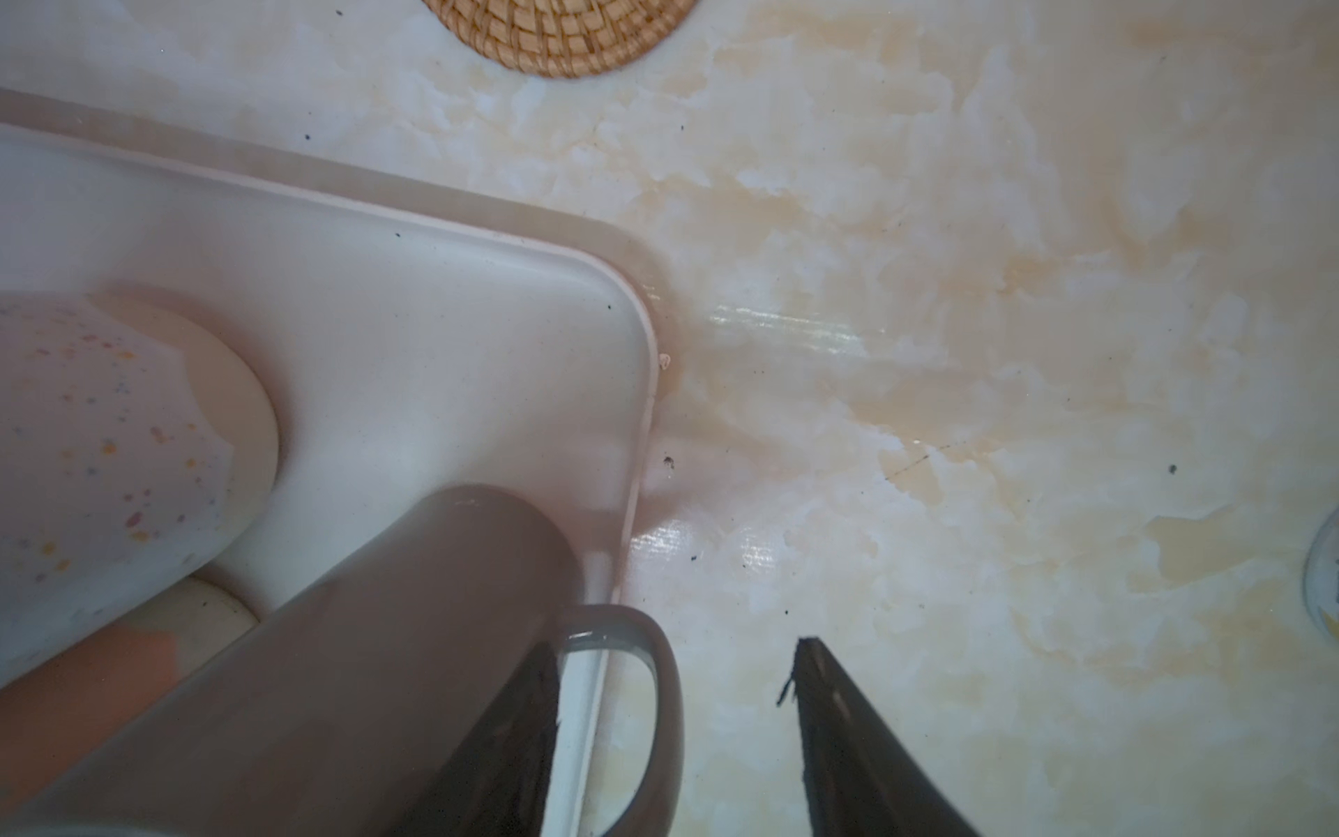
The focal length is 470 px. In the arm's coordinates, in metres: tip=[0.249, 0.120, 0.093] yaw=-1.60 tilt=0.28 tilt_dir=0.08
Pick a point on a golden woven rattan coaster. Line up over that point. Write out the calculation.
Golden woven rattan coaster: pixel (565, 39)
Where the gripper would land: (676, 497)
Offset right in the image ≈ -0.033 m
Offset up in the image ≈ 0.140 m
Image right, in the arm's axes = (cos(yaw), sin(yaw)) = (cos(-1.60), sin(-1.60)) = (-0.029, -1.000)
Image up, in the arm's axes = (-sin(yaw), cos(yaw)) = (1.000, -0.029)
Move = offset right × image right + offset up × image up = -0.033 × (-0.029, -1.000) + 0.140 × (1.000, -0.029) = (0.141, 0.029) m
Goal = tip + move = (0.249, 0.120) + (0.141, 0.029) = (0.390, 0.149) m
Length of the move = √(0.141² + 0.029²) = 0.144 m
Already lined up (within 0.02 m)? 0.144 ≥ 0.02, so no
